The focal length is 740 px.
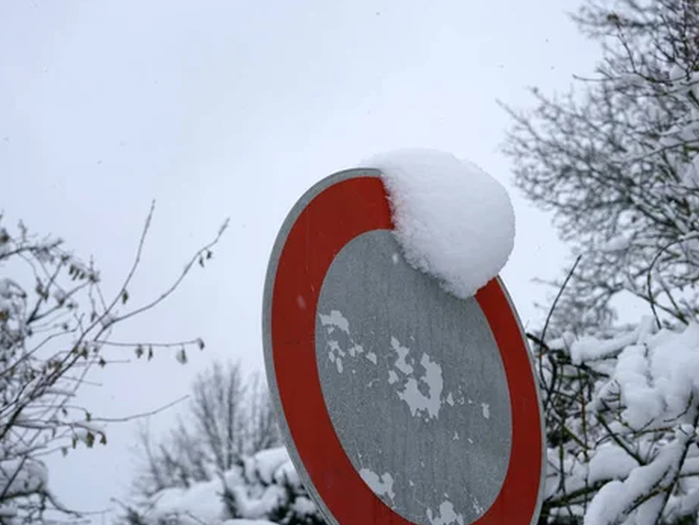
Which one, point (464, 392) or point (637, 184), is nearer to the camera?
point (464, 392)

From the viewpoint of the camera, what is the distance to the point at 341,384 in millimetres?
1250

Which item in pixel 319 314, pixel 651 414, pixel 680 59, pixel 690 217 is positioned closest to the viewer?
pixel 319 314

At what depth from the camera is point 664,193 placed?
18.1ft

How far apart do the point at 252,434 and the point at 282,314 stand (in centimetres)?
2491

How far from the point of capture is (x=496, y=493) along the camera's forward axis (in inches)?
56.6

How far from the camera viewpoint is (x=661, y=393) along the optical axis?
7.74 ft

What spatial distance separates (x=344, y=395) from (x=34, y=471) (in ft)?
12.5

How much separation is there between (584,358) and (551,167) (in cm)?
505

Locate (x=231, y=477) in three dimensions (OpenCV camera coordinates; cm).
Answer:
(-94, 171, 597)

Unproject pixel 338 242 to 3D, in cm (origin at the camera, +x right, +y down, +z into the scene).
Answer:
(-2, -4, 137)

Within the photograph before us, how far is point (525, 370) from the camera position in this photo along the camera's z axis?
1.67m

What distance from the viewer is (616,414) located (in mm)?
2997

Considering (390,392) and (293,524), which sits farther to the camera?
(293,524)

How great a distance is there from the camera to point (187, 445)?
84.6ft

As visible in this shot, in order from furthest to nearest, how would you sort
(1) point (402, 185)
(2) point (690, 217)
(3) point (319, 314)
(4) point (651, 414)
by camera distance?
1. (2) point (690, 217)
2. (4) point (651, 414)
3. (1) point (402, 185)
4. (3) point (319, 314)

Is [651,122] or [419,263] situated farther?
[651,122]

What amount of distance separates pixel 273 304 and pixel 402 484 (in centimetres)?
38

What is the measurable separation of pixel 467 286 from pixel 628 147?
21.6 feet

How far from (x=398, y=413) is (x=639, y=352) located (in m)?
1.68

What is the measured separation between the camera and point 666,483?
2.59 meters

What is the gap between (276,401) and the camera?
1.13 meters

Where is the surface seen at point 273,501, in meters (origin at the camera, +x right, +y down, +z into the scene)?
(-0.57, 1.81, 5.66)
